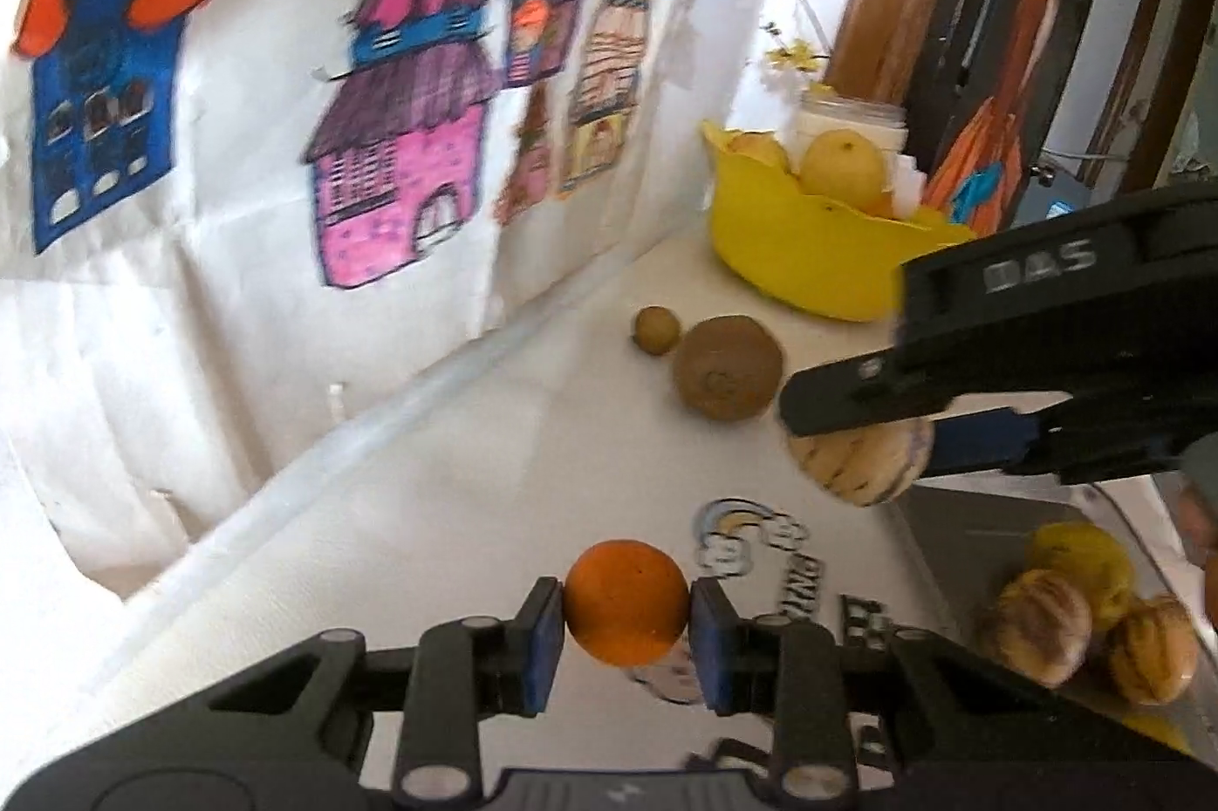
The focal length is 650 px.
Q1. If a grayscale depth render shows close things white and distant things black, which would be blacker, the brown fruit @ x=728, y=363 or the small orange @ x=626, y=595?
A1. the brown fruit

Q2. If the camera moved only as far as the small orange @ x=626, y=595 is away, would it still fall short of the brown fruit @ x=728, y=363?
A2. yes

